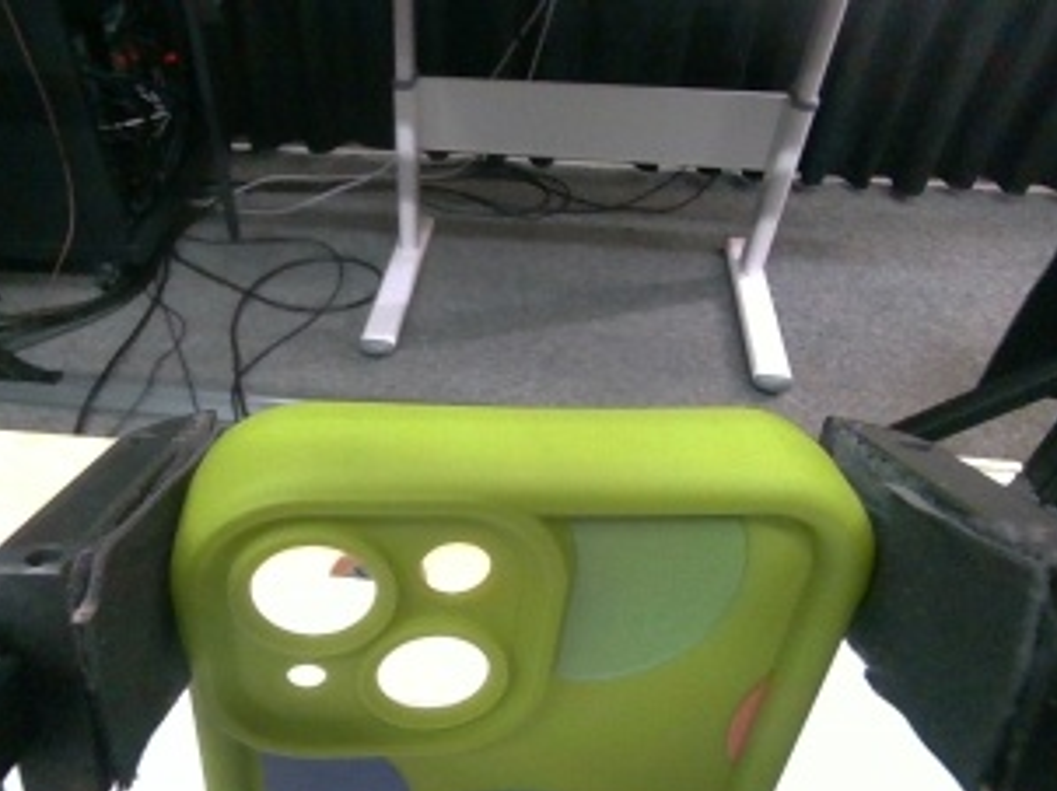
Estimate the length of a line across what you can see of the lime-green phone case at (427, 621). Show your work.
Real size ≈ 7.0 cm
Edge pixels: (180, 621), (845, 621)
Size in pixels = 845 - 180 = 665 px
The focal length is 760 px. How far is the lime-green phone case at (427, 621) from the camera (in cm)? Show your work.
Depth = focal length · real size / size in pixels = 760 · 7.0 / 665 = 8.0 cm
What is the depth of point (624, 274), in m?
1.704
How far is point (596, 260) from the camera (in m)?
1.743
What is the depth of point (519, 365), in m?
1.482
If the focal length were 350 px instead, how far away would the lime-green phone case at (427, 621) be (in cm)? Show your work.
Depth = focal length · real size / size in pixels = 350 · 7.0 / 665 = 3.7 cm
